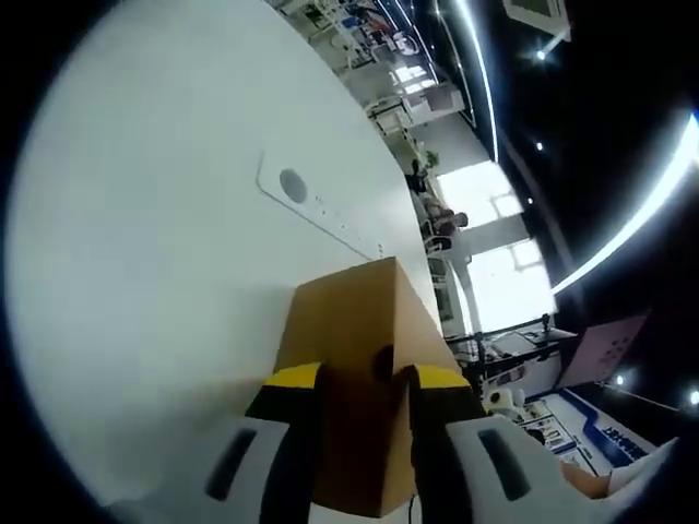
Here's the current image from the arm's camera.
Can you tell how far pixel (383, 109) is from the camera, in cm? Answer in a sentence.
The range from the camera to pixel (383, 109) is 292.9 centimeters.
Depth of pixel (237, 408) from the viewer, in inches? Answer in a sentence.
Along the camera's viewing axis, pixel (237, 408) is 4.4 inches out.
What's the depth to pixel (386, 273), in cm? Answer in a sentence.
From the viewpoint of this photo, pixel (386, 273) is 13.4 centimeters away.
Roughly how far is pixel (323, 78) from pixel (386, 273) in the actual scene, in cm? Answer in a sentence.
Measured point to point, pixel (323, 78) and pixel (386, 273) are 60.0 centimeters apart.
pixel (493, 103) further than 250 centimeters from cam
Yep.
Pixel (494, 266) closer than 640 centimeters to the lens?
Yep.
